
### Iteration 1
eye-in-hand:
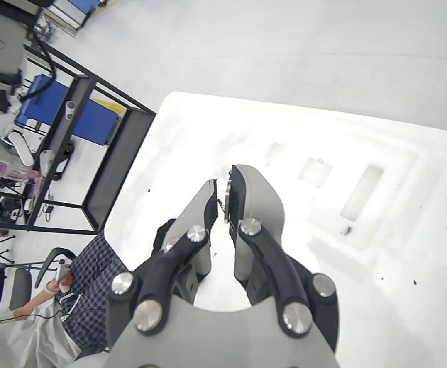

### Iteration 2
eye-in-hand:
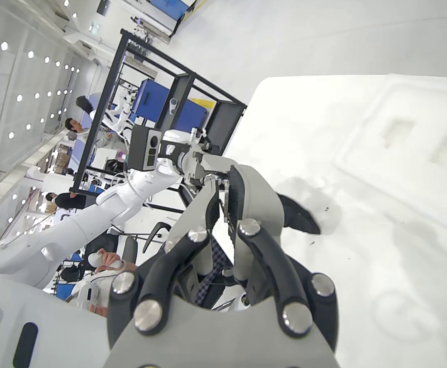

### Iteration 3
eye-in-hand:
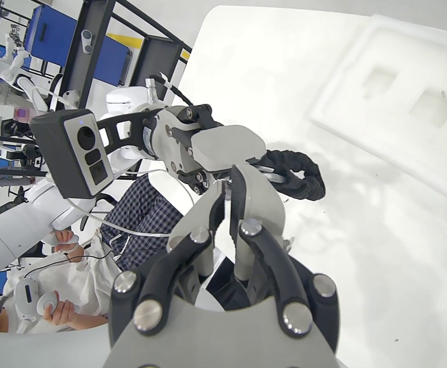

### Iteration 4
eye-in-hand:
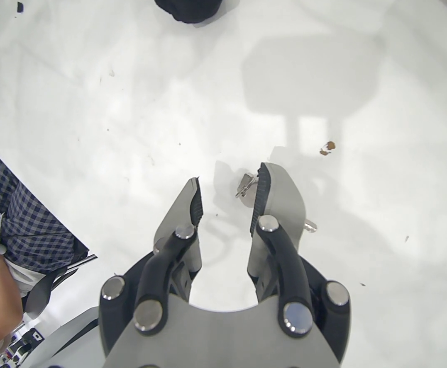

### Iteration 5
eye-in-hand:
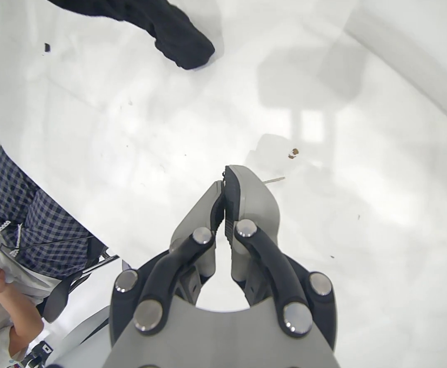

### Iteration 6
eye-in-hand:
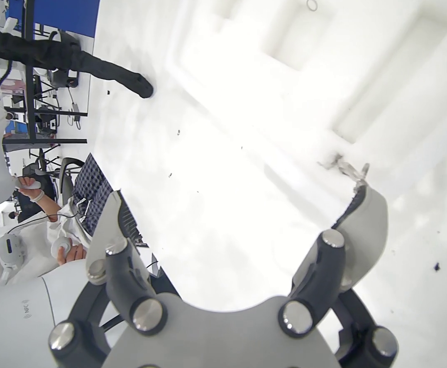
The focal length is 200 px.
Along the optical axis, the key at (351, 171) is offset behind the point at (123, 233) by 0.06 m.
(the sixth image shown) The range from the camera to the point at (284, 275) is 0.24 m.
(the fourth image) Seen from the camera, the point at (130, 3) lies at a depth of 0.13 m.
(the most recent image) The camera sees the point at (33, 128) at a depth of 0.91 m.
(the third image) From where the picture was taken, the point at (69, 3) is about 2.85 m away.
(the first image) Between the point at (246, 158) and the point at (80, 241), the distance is 2.38 m.
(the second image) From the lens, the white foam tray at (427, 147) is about 0.29 m away.
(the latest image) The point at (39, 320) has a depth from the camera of 0.36 m.
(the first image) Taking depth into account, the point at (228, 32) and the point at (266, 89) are 0.82 m apart.
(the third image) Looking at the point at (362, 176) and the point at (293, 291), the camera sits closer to the point at (293, 291).
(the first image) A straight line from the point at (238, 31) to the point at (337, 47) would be 0.89 m long.
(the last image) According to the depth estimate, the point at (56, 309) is 0.38 m from the camera.
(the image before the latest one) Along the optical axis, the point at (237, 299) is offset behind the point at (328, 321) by 0.20 m.
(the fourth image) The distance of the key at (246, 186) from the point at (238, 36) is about 0.10 m.
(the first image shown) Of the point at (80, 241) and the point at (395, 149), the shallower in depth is the point at (395, 149).
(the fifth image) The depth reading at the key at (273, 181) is 0.18 m.
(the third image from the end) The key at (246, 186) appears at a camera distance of 0.15 m.
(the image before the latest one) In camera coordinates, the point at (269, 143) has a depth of 0.17 m.
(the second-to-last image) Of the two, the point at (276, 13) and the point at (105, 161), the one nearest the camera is the point at (276, 13).
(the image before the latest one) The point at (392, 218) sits 0.15 m from the camera.
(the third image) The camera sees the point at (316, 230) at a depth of 0.40 m.
